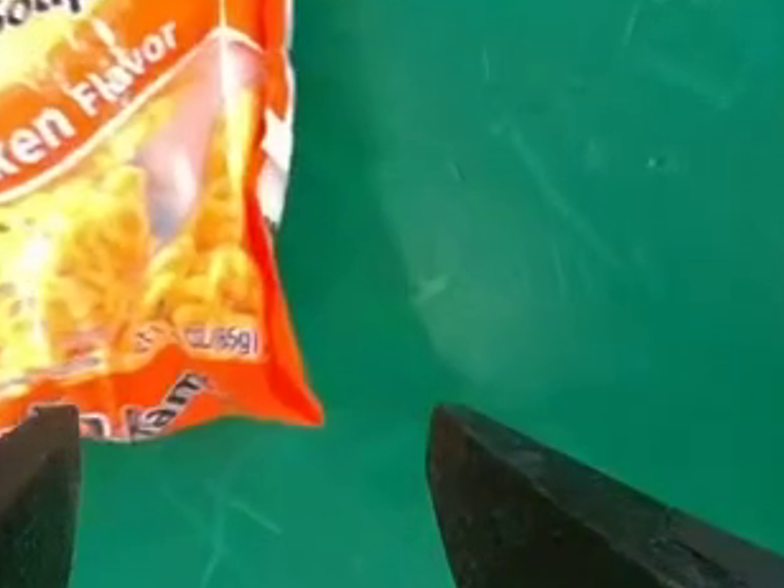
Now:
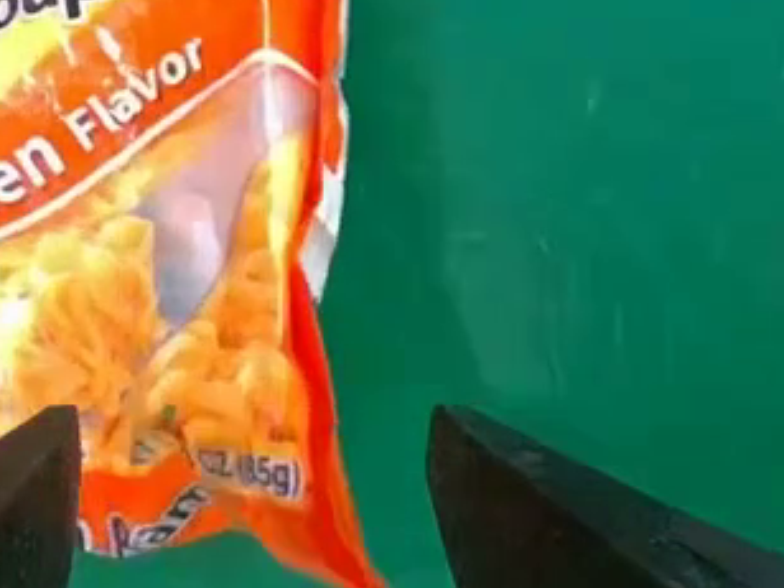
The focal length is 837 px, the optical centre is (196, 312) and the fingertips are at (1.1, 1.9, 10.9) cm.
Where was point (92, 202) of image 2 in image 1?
[97, 157]
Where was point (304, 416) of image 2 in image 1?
[259, 296]
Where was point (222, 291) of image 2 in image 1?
[198, 213]
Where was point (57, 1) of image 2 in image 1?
[62, 1]
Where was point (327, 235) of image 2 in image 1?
[279, 170]
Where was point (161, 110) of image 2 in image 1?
[147, 81]
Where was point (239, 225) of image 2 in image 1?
[208, 162]
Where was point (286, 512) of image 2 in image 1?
[249, 366]
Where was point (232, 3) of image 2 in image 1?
out of view
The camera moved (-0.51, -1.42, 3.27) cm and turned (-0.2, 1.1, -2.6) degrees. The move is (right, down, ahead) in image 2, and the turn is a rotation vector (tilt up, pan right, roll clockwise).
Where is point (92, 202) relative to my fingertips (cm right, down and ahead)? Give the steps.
In image 1: (97, 157)
Lens distortion: small
With the camera's turn undone = (97, 157) rotated by (0.2, -1.1, 2.6) degrees = (88, 149)
Disparity in y = 149 - 202 = -53 px
Pixels from centre = 149 - 312 = -163 px
Depth = (focal length * move down - pixels from centre * move ahead) / disparity = (837 * (-1.42) - (-163) * 3.27) / (-53) = (-1188.54 - (-533.01)) / (-53) = -655.53 / (-53) = 12.4 cm
Right of the camera = (x - centre x) * depth / focal length = (92 - 196) * 12.4 / 837 = -1.5 cm
Down from the camera = (y - centre y) * depth / focal length = (202 - 312) * 12.4 / 837 = -1.6 cm
From the fingertips = (right, down, depth) - fingertips = (-1.5, -1.6, 12.4) - (1.1, 1.9, 10.9) = (-2.6, -3.5, 1.5) cm
Between the fingers? no
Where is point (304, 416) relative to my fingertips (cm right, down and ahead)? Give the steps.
In image 1: (259, 296)
Lens distortion: small
With the camera's turn undone = (259, 296) rotated by (0.2, -1.1, 2.6) degrees = (244, 296)
Disparity in y = 296 - 416 = -120 px
Pixels from centre = 296 - 312 = -16 px
Depth = (focal length * move down - pixels from centre * move ahead) / disparity = (837 * (-1.42) - (-16) * 3.27) / (-120) = (-1188.54 - (-52.32)) / (-120) = -1136.22 / (-120) = 9.5 cm
Right of the camera = (x - centre x) * depth / focal length = (304 - 196) * 9.5 / 837 = 1.2 cm
Down from the camera = (y - centre y) * depth / focal length = (416 - 312) * 9.5 / 837 = 1.2 cm
From the fingertips = (right, down, depth) - fingertips = (1.2, 1.2, 9.5) - (1.1, 1.9, 10.9) = (0.1, -0.7, -1.4) cm
Between the fingers? maybe
